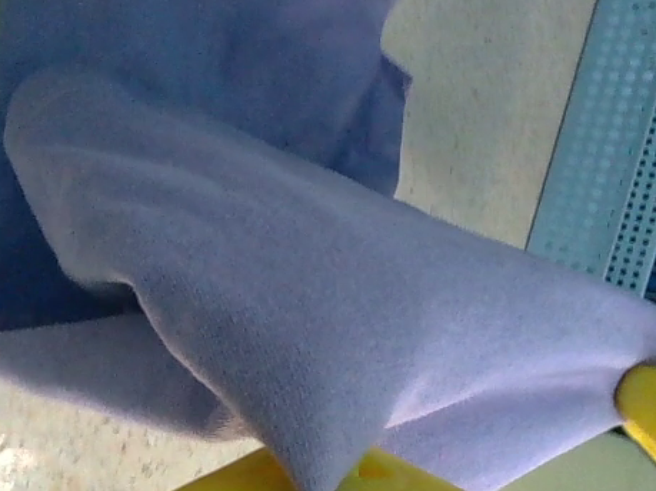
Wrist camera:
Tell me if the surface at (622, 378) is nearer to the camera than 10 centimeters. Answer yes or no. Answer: No
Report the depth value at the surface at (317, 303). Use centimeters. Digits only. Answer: 8.8
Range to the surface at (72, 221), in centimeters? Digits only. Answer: 12.1
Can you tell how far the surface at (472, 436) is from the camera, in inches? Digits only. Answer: 5.4
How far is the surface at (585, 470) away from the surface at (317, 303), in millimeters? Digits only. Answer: 533
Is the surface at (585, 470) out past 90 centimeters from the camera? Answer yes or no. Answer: No
